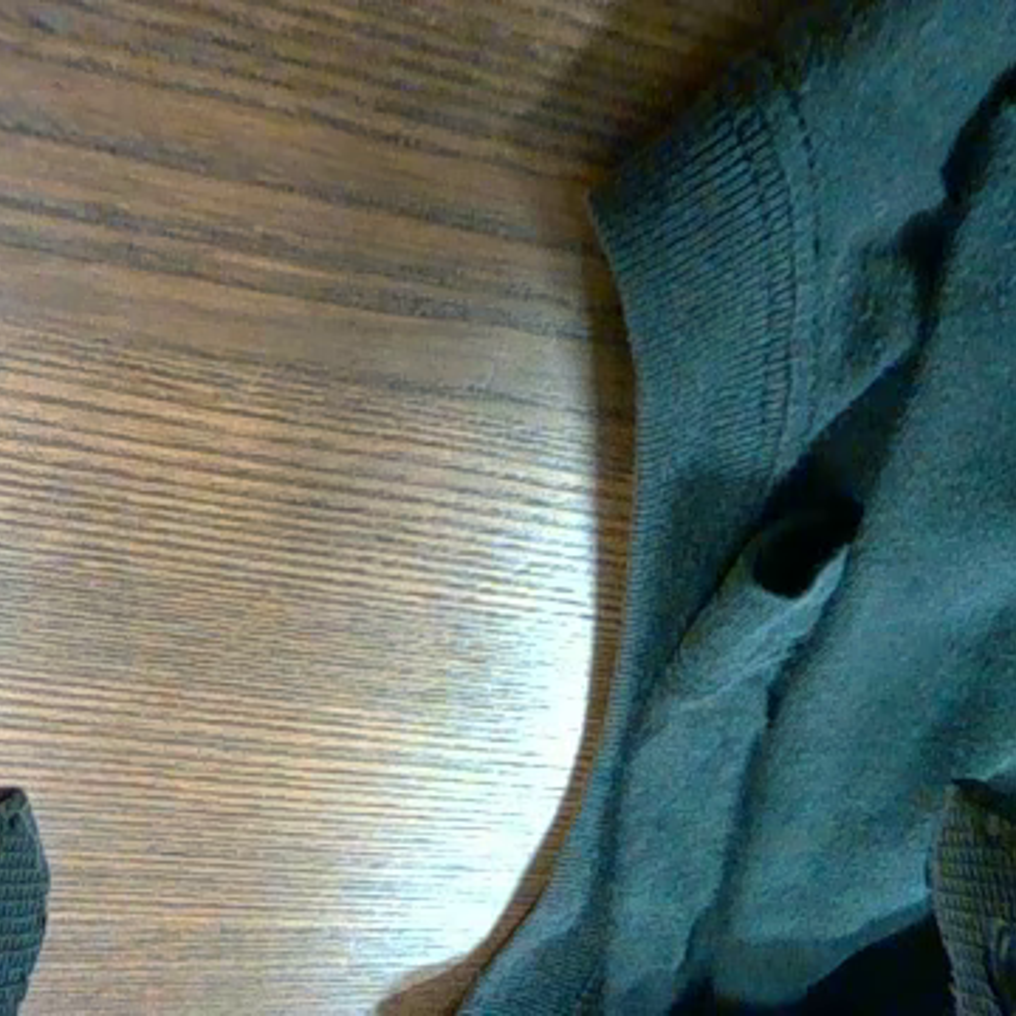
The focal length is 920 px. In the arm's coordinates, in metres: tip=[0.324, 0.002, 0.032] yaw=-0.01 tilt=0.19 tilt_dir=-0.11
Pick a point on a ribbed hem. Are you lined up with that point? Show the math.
Ribbed hem: at (721, 368)
Spot straight below the gripper: (432, 603)
Error right in the picture ≈ 0.038 m
Error up in the picture ≈ 0.036 m
Picture right, in the arm's axes = (cos(yaw), sin(yaw)) = (cos(-0.01), sin(-0.01)) = (1.000, -0.010)
Picture up, in the arm's axes = (-sin(yaw), cos(yaw)) = (0.010, 1.000)
Move = error right × picture right + error up × picture up = 0.038 × (1.000, -0.010) + 0.036 × (0.010, 1.000) = (0.038, 0.036) m
Target = tip + move = (0.324, 0.002) + (0.038, 0.036) = (0.362, 0.038) m
Distance to move = √(0.038² + 0.036²) = 0.052 m
Lined up (within 0.02 m)? 0.052 ≥ 0.02, so no
